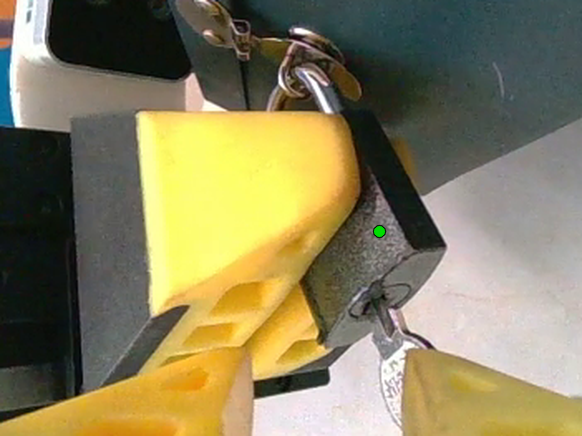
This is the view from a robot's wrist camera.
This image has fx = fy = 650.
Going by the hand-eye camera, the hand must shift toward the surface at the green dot up.
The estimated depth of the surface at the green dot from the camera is 9.9 cm.
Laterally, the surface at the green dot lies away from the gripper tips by 0.7 cm right.
